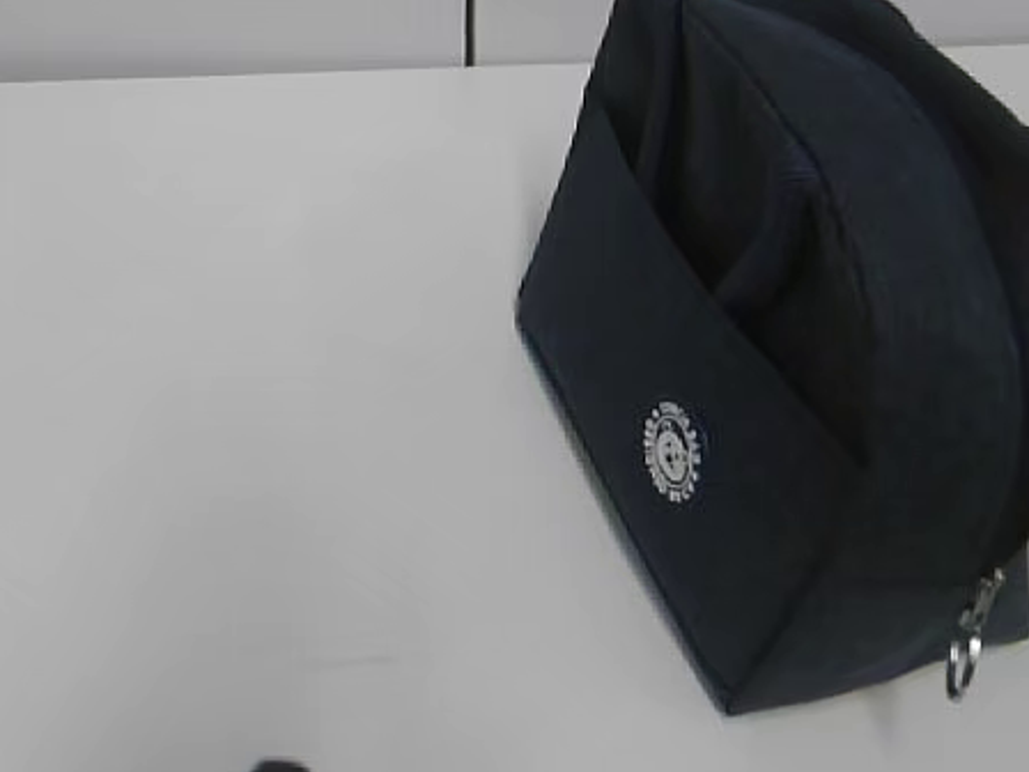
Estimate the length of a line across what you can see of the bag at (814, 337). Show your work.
True size ≈ 23.0 cm
Opposite edges: (703, 676), (914, 32)
Size in the image = √((914 − 703)² + (676 − 32)²) = 678 px
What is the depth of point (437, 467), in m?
0.47
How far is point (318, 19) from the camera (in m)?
0.69
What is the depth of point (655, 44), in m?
0.41
